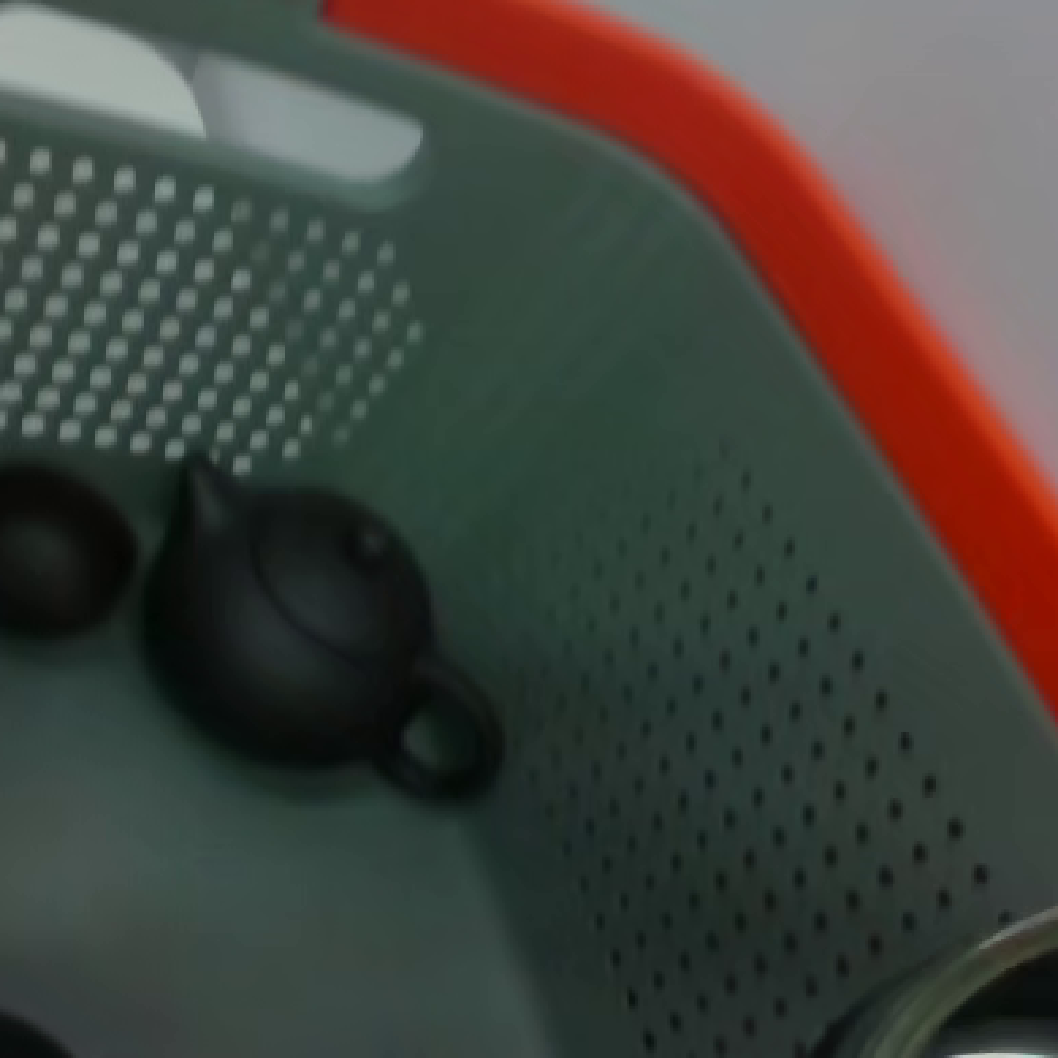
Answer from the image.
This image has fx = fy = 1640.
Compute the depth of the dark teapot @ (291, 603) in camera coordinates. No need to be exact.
around 16 in
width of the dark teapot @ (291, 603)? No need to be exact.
around 3 in
